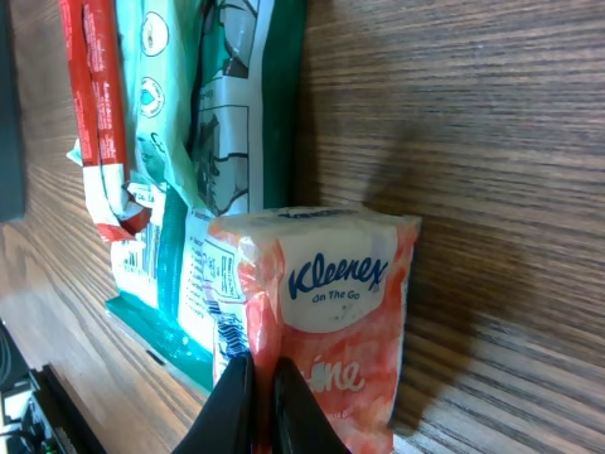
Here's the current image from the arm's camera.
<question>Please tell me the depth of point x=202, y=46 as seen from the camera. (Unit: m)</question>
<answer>~0.138 m</answer>
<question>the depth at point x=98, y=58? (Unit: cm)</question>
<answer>~13.8 cm</answer>
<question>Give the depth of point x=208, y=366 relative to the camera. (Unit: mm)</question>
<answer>~166 mm</answer>
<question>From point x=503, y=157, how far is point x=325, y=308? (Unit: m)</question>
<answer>~0.054 m</answer>
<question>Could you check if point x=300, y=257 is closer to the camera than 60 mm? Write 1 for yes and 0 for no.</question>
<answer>0</answer>
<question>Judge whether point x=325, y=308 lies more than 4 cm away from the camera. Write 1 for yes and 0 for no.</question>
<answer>1</answer>
